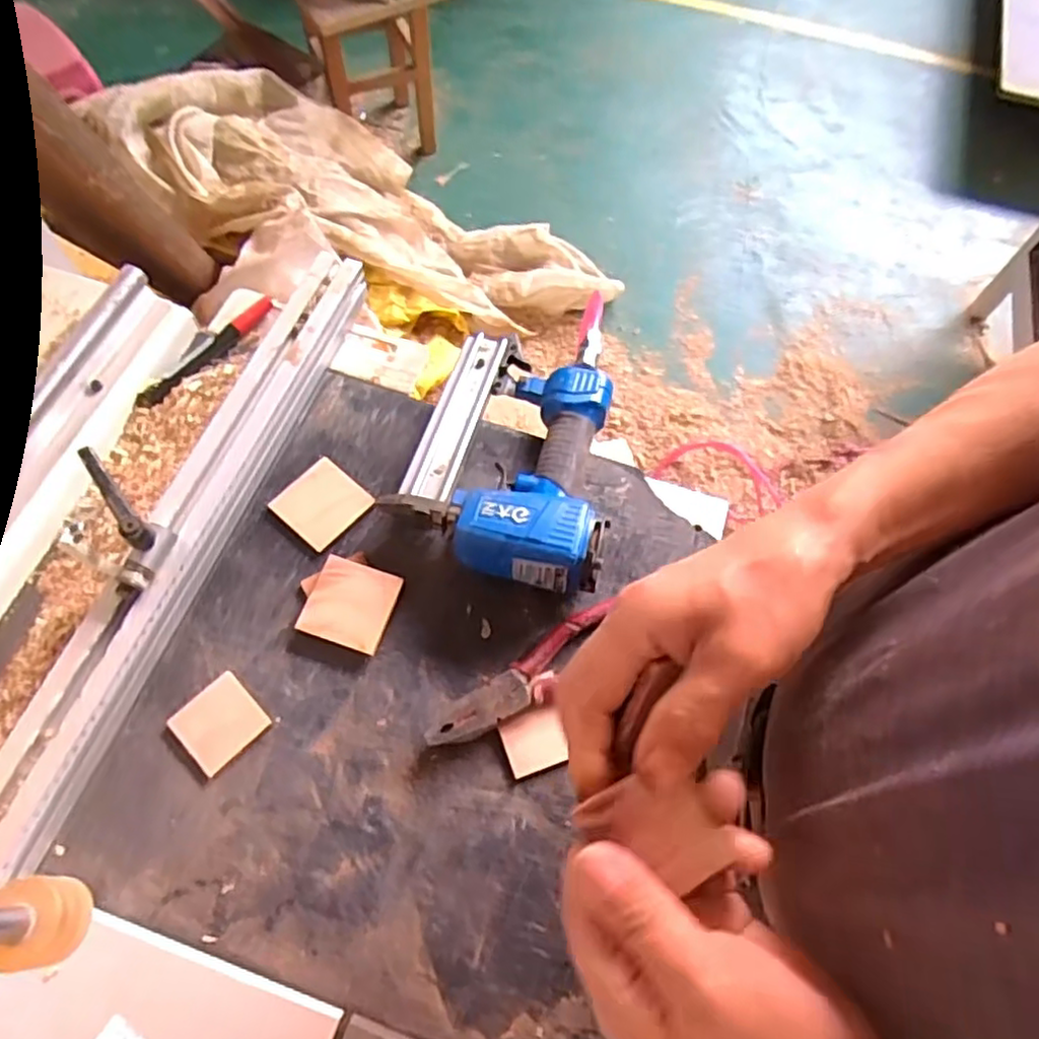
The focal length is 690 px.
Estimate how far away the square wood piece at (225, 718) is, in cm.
47.9
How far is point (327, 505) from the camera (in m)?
0.546
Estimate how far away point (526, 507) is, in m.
0.528
